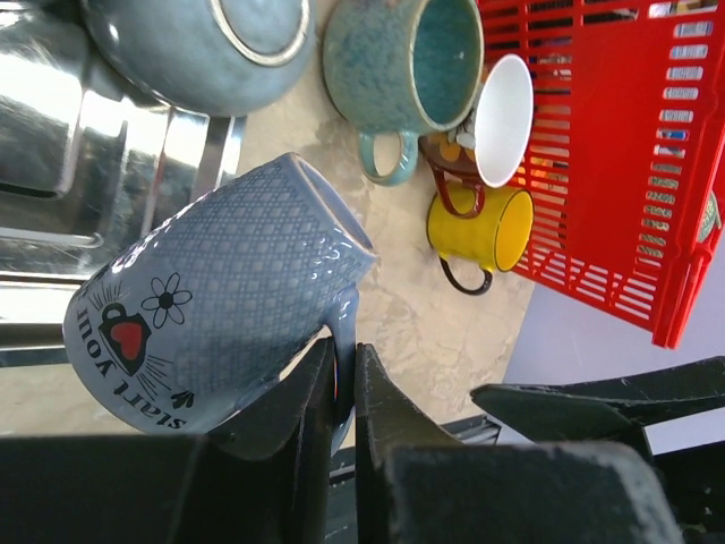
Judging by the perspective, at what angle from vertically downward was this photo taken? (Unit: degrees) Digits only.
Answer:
51
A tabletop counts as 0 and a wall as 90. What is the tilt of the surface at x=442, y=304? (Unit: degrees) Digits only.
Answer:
0
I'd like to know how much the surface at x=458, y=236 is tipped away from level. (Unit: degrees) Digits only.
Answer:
86
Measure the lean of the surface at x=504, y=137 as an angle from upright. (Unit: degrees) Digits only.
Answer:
31
